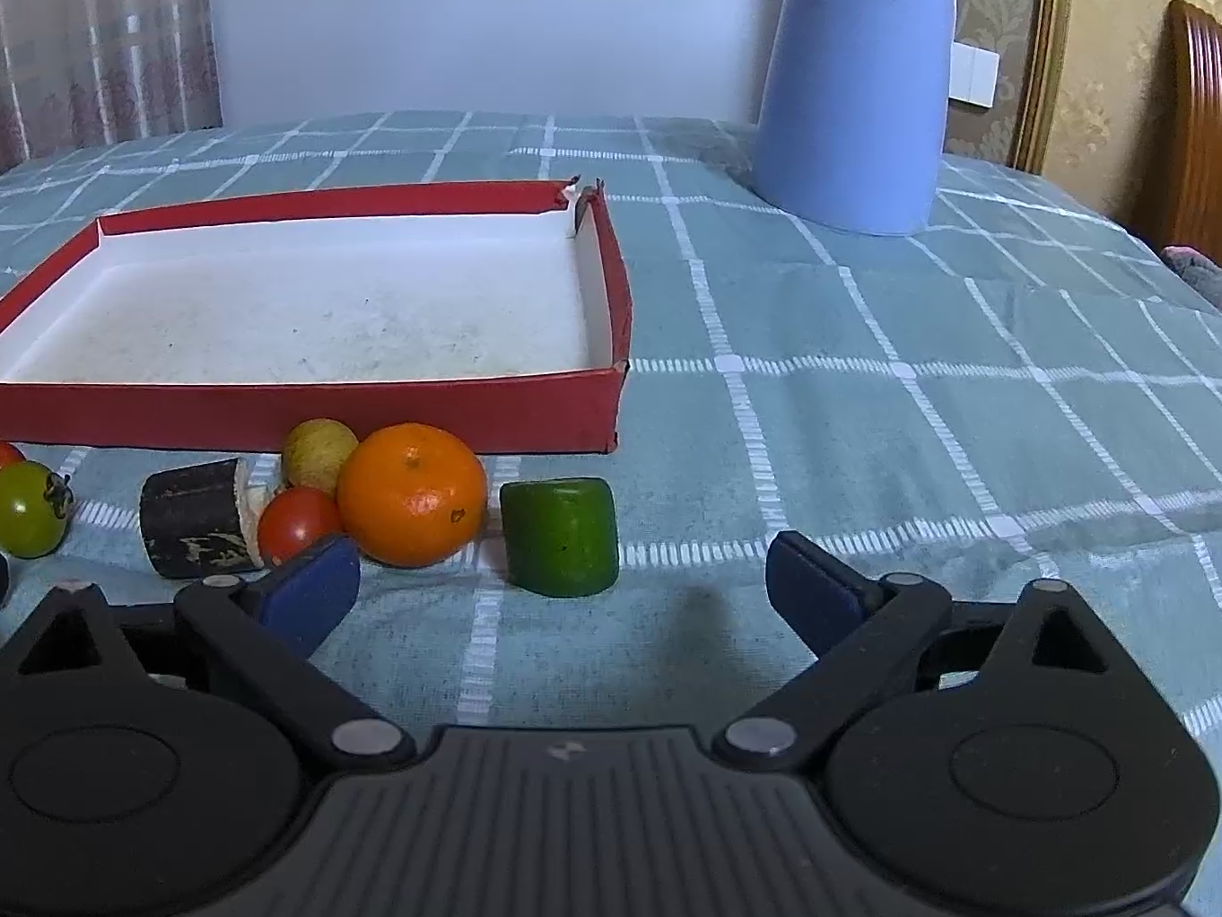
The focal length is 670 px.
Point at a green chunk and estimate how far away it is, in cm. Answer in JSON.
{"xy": [560, 536], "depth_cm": 17.3}
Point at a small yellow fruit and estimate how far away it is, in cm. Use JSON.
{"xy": [318, 444], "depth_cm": 20.2}
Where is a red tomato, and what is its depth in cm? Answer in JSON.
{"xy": [296, 524], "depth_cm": 18.0}
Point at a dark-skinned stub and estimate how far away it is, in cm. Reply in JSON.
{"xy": [195, 531], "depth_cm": 16.8}
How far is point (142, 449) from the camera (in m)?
0.228
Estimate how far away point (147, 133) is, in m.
1.172
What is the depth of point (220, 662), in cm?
6.9
